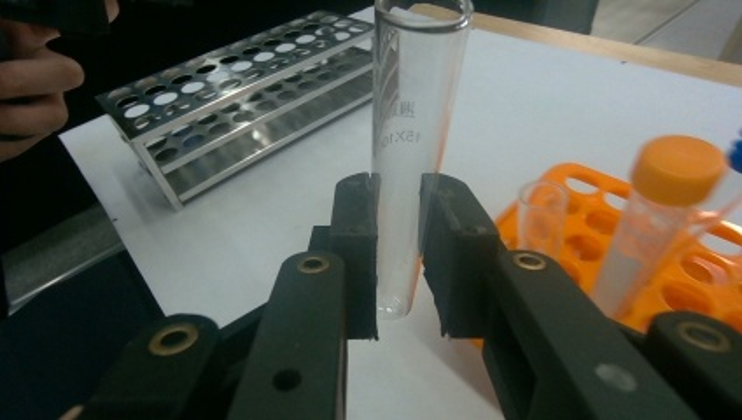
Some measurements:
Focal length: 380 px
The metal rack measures 4 inches across.
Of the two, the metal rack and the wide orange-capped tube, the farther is the metal rack.
